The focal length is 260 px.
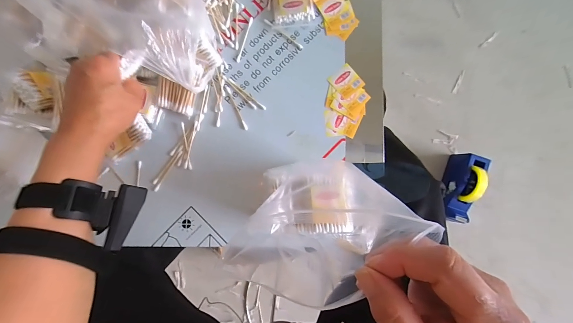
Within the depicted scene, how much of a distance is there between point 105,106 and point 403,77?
0.867 meters

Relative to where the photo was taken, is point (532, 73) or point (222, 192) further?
point (532, 73)

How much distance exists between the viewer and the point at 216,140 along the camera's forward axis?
395 millimetres

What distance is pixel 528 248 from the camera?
0.760m

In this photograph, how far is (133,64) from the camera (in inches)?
12.41

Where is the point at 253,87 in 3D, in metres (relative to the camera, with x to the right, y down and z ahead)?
(-0.051, -0.113, 0.400)

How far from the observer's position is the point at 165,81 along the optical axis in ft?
1.204

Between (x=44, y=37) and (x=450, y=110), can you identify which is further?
(x=450, y=110)

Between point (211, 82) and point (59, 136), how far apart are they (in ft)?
0.664

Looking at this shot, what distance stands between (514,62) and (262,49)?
3.263 feet

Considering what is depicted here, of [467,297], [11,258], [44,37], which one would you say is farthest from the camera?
[44,37]

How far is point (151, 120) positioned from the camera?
1.273 ft

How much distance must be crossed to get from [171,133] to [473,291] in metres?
0.392

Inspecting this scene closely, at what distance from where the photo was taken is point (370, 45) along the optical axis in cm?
40.4

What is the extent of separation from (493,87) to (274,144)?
983 millimetres

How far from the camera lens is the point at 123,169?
1.278 ft

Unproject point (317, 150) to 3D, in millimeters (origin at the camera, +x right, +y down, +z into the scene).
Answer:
(47, -17, 391)

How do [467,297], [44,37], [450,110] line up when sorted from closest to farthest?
[467,297], [44,37], [450,110]

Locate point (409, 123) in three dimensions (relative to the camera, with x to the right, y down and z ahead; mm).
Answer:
(403, -123, 859)

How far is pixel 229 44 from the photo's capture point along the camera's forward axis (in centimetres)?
40.1

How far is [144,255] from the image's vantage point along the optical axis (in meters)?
0.433

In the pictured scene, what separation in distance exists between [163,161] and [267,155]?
0.158 metres

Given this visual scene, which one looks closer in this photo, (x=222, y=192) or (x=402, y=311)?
(x=402, y=311)
